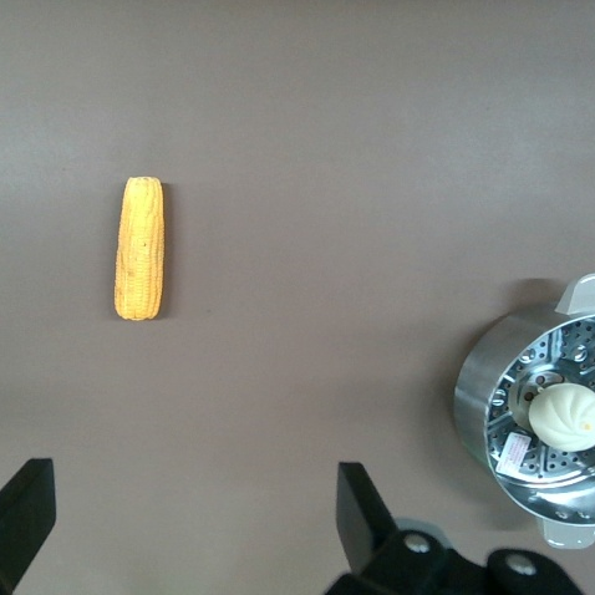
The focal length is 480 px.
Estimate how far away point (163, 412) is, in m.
0.59
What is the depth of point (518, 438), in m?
0.58
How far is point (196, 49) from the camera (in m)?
0.52
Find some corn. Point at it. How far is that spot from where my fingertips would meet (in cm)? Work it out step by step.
Where the fingertips would meet: pixel (200, 473), depth: about 16.4 cm
Corn: pixel (142, 230), depth: about 50.5 cm
Ahead = object depth - fingertip depth = 50.5 - 16.4 = 34.1 cm
Right of the fingertips: about -8.3 cm
Down from the fingertips: about -13.0 cm
Total distance = sqrt(ahead^2 + right^2 + down^2) = sqrt(34.1^2 + (-8.3)^2 + (-13.0)^2) = 37.4 cm
